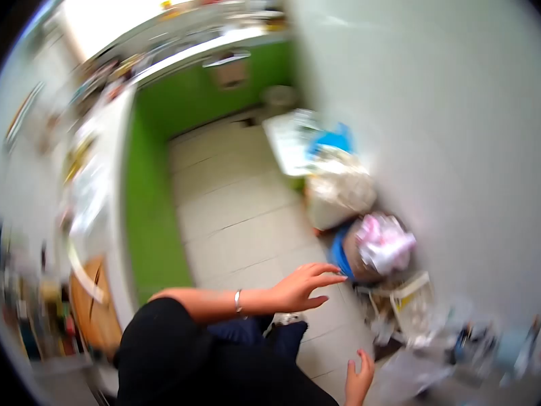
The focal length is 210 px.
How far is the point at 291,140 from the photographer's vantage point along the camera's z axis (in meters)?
1.185

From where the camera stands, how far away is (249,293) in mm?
337

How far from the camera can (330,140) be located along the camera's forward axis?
40.17 inches

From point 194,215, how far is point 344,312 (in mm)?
1191

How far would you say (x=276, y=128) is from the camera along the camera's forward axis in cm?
125.1

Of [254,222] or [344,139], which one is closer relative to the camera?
[344,139]

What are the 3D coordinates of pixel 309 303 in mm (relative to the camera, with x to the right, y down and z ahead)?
(65, 176, 330)

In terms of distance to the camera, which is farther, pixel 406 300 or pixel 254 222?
pixel 254 222

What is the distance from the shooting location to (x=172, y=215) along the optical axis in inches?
54.96

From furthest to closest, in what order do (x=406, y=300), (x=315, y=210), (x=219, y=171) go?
(x=219, y=171) → (x=315, y=210) → (x=406, y=300)

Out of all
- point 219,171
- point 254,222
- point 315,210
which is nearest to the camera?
point 315,210

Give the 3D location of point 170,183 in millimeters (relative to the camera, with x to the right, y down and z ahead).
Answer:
(-802, -155, 1524)

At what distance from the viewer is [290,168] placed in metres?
1.161

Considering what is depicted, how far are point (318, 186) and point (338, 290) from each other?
71.8 centimetres

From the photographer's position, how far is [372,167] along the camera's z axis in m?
0.843

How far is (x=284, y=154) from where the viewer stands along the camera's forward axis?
119.0 centimetres

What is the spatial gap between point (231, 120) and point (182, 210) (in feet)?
3.047

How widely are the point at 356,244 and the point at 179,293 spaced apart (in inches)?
25.54

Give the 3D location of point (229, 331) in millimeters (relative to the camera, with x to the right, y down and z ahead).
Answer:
(-104, 302, 416)

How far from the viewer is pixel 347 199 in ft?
2.656

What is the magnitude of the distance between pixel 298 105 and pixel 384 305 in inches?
55.60

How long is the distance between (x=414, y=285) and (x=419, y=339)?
25.5 cm
